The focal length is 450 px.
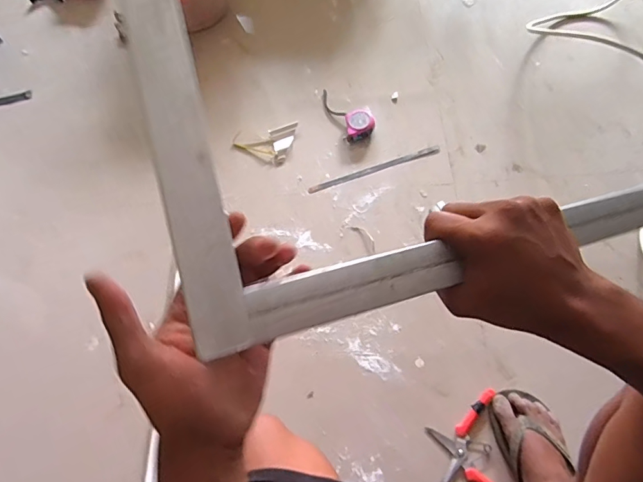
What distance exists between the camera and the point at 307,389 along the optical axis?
2.669 feet

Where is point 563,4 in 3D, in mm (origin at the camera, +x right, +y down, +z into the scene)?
(696, -679, 1227)

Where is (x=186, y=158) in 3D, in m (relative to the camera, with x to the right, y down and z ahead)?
(-0.082, -0.051, 0.279)

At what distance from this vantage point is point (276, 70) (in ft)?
3.848

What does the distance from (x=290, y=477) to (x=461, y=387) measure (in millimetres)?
404

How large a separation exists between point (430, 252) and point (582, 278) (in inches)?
4.07

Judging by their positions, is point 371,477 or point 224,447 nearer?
point 224,447

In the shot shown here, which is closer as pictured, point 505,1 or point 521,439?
point 521,439

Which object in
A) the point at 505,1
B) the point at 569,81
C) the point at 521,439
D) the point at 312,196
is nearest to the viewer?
the point at 521,439

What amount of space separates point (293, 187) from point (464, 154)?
39.4 cm

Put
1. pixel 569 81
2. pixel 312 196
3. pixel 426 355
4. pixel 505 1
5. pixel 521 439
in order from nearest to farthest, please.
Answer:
pixel 521 439 → pixel 426 355 → pixel 312 196 → pixel 569 81 → pixel 505 1

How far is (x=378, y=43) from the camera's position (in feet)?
3.867

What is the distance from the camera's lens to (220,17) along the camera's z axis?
4.171 feet

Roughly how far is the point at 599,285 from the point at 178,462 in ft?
0.985

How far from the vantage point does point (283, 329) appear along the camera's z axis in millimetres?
287

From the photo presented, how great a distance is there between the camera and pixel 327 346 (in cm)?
84.2

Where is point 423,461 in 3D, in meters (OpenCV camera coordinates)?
(0.171, 0.363, 0.749)

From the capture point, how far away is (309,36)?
1.234 m

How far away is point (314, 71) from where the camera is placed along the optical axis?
3.815 feet

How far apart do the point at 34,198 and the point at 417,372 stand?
3.056ft

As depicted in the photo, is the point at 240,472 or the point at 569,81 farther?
the point at 569,81

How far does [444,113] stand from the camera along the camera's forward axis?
3.460 feet

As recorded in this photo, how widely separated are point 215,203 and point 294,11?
1.195 m
